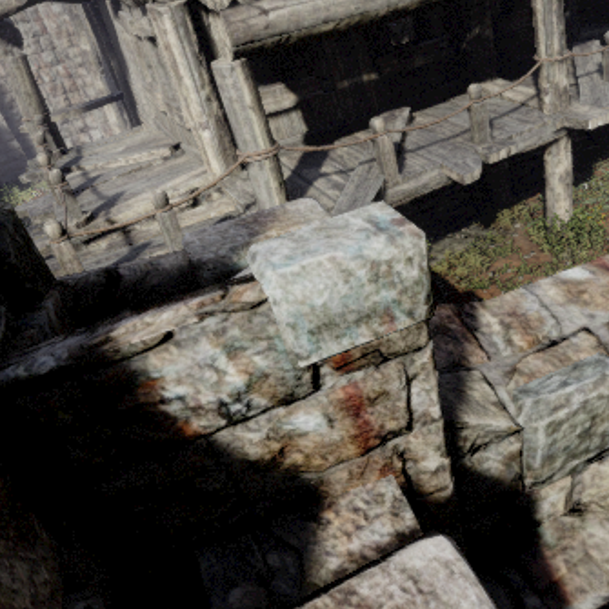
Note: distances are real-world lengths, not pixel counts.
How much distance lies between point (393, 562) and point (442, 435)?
1.70 feet

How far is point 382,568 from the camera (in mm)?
1680

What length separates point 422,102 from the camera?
400 inches

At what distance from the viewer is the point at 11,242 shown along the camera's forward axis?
219 cm

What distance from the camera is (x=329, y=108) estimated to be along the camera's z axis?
9739 millimetres

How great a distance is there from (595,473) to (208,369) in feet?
7.73

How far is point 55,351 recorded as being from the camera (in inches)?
60.9

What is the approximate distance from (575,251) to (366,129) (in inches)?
155

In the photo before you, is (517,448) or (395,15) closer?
(517,448)

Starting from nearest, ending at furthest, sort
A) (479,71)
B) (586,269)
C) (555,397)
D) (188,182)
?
(555,397) < (586,269) < (188,182) < (479,71)

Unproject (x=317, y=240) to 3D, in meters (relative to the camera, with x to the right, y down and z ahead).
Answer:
(0.05, -0.17, 1.69)

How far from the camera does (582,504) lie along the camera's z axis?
2.97 m

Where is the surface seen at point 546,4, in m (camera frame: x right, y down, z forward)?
(3.34, -4.03, 8.01)

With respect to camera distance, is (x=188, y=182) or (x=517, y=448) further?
(x=188, y=182)

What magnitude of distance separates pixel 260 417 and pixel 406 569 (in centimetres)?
64

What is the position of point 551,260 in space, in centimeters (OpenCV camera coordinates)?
(407, -70, 912)

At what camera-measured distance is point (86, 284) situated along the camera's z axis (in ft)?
8.49

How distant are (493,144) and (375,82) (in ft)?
8.42

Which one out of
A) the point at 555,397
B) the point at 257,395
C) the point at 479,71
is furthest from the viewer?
the point at 479,71

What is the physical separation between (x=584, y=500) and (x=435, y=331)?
133 cm

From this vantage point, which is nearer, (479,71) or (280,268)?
(280,268)

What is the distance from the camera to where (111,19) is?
12.8 meters

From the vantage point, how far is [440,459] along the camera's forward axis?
6.75 feet
